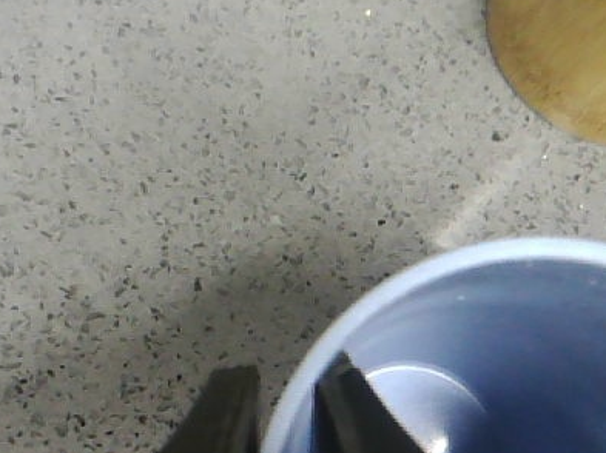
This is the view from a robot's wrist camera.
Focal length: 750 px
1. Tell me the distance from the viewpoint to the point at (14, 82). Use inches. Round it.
8 in.
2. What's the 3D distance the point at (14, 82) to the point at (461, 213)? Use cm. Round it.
13 cm.
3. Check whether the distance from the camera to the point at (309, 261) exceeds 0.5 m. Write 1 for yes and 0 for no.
0
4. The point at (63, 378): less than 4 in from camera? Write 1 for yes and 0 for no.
0
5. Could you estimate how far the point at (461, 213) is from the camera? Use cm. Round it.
22 cm.
